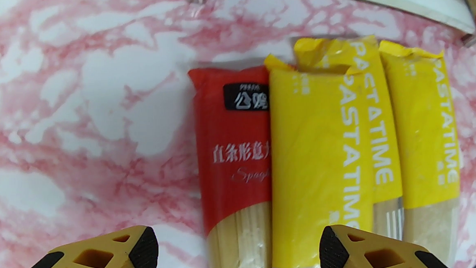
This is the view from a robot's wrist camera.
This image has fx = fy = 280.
(1) Which side edge, right or left, would the yellow spaghetti pack seen at (417, 74) leave the frame through if it took the shortest horizontal path out?
Solution: Right.
(2) Horizontally in the camera view, the space between the yellow spaghetti pack seen at (417, 74) and the red pack seen at (231, 100) lies on which side of the yellow spaghetti pack seen at (417, 74), left or right?
Solution: Left.
